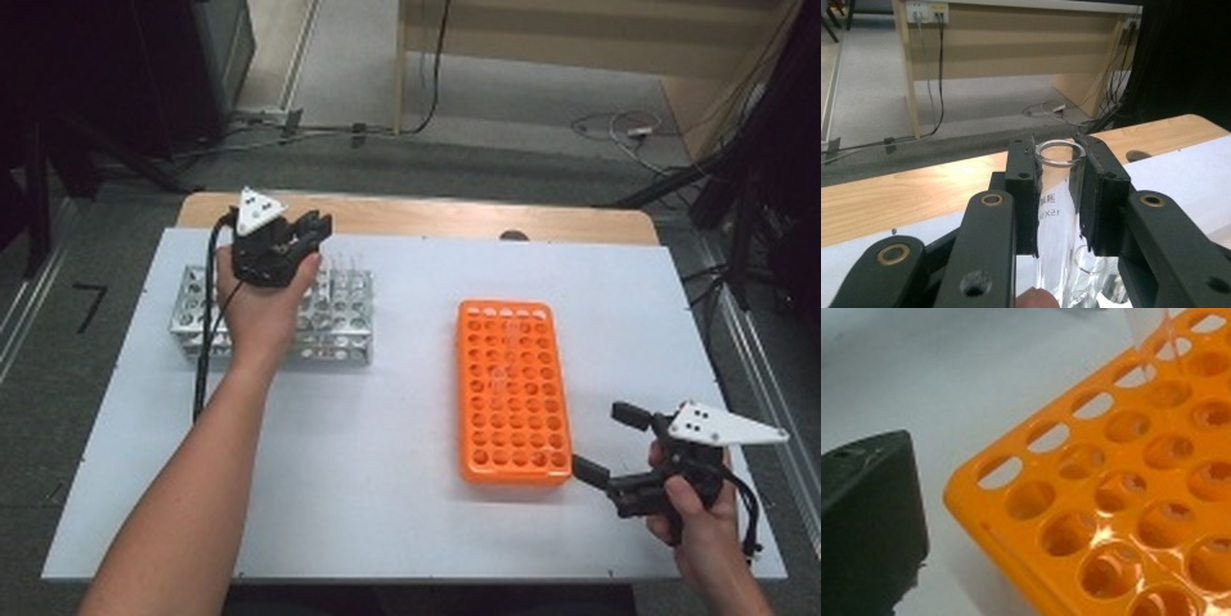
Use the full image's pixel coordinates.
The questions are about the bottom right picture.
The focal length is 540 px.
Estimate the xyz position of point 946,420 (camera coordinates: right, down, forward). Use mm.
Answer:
(-44, -24, 333)

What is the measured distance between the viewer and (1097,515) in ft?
0.571

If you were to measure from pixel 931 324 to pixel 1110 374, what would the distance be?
238mm

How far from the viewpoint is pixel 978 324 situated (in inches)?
16.00

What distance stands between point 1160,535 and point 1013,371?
206mm

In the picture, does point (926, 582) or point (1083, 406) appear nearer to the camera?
point (1083, 406)

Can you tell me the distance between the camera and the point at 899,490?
8.7 centimetres

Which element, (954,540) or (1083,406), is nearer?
(1083,406)

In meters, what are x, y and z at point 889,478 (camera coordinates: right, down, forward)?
(-0.019, 0.002, 0.085)

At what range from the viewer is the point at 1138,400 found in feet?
0.676

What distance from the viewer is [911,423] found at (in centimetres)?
34.2

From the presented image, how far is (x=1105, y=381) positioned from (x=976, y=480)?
66mm

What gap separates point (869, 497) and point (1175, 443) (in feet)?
0.427

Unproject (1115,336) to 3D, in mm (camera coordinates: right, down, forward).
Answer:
(56, -79, 335)

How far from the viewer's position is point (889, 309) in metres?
0.473

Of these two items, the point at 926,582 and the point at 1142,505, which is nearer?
the point at 1142,505

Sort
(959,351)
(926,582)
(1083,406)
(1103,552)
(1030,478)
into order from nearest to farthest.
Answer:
(1103,552) → (1030,478) → (1083,406) → (926,582) → (959,351)

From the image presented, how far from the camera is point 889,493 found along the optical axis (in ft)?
0.279

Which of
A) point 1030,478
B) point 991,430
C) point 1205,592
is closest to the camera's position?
point 1205,592

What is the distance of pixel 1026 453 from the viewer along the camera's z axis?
20.9 centimetres

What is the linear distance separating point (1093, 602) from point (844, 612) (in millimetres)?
89

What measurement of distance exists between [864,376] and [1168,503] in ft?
0.957

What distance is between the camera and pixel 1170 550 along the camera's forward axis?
0.155 m
